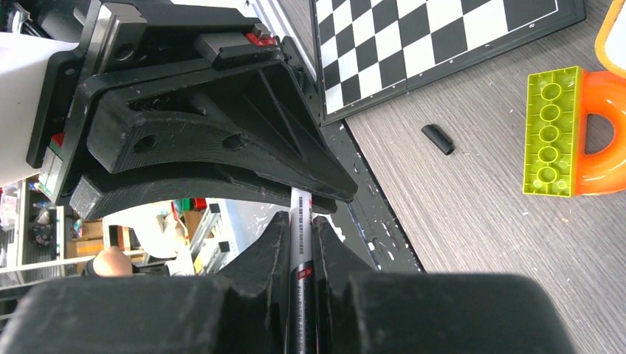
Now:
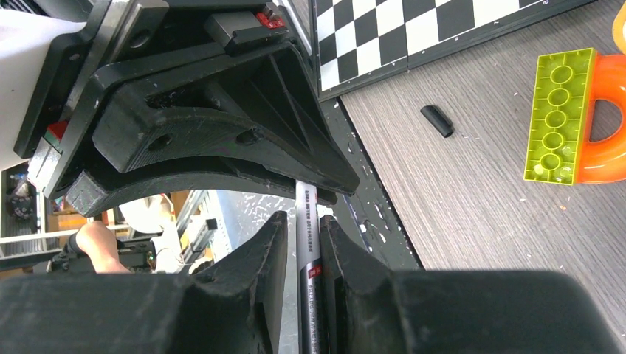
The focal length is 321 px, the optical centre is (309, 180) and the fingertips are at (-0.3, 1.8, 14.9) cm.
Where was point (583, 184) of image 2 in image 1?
[582, 195]
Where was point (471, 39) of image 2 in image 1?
[465, 61]
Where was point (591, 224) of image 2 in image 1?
[594, 236]
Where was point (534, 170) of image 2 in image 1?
[532, 184]
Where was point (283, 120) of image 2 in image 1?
[276, 130]
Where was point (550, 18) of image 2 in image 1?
[538, 39]
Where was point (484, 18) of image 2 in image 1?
[475, 42]
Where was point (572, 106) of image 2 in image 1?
[564, 121]
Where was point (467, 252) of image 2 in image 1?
[474, 267]
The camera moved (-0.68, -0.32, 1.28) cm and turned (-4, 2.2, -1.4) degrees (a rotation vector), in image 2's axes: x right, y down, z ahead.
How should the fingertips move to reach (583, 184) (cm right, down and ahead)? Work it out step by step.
In image 1: (582, 195)
Lens distortion: small
Corrected for the turn = (582, 195) rotated by (4, -2.2, 1.4) degrees = (561, 179)
Parallax in x = 561 - 583 = -22 px
Pixels from centre = 561 - 309 = 252 px
Depth = (focal length * move right - pixels from centre * move ahead) / parallax = (321 * (-0.68) - 252 * 1.28) / (-22) = (-218.28 - 322.56) / (-22) = -540.84 / (-22) = 24.6 cm
Right of the camera ~ 21.4 cm
Down from the camera ~ 0.2 cm
From the fingertips = (right, down, depth) - fingertips = (21.4, 0.2, 24.6) - (-0.3, 1.8, 14.9) = (21.7, -1.6, 9.7) cm
If I closed now, would that point be between the fingertips? no
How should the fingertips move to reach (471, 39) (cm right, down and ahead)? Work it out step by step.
In image 1: (465, 61)
Lens distortion: small
Corrected for the turn = (465, 61) rotated by (4, -2.2, 1.4) degrees = (457, 41)
Parallax in x = 457 - 471 = -14 px
Pixels from centre = 457 - 309 = 148 px
Depth = (focal length * move right - pixels from centre * move ahead) / parallax = (321 * (-0.68) - 148 * 1.28) / (-14) = (-218.28 - 189.44) / (-14) = -407.72 / (-14) = 29.1 cm
Right of the camera ~ 14.9 cm
Down from the camera ~ -13.0 cm
From the fingertips = (right, down, depth) - fingertips = (14.9, -13.0, 29.1) - (-0.3, 1.8, 14.9) = (15.2, -14.8, 14.2) cm
If I closed now, would that point be between the fingertips? no
